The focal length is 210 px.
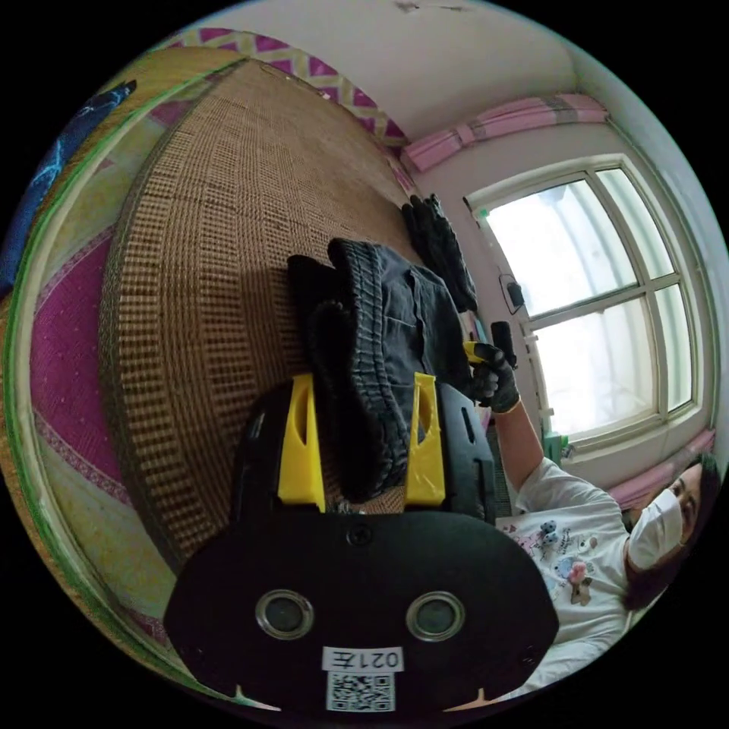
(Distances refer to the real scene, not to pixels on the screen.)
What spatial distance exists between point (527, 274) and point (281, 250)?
67.24 inches

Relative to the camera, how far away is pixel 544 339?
1.235 meters

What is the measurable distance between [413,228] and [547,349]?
4.497 feet

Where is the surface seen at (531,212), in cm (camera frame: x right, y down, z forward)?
(124.3, -119.6, 106.3)

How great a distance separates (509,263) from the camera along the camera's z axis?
49.42 inches

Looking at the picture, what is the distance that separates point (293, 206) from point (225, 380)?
23.7 cm

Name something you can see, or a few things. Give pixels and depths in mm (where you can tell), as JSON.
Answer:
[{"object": "black pants", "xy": [380, 335]}, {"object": "woven mat", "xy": [205, 288], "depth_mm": 129}]

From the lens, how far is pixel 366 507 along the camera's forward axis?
20.6 cm

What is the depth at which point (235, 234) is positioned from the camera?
15.4 cm

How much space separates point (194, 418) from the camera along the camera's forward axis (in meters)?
0.110

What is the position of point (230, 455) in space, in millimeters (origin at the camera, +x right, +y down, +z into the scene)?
(-94, 58, 124)

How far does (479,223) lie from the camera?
1.232m

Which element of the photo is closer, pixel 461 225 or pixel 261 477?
pixel 261 477

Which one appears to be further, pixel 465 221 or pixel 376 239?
pixel 465 221

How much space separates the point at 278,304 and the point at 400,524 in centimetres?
19.3

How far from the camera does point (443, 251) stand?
55.4 centimetres

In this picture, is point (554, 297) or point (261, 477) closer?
point (261, 477)

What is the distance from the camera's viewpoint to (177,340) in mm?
109
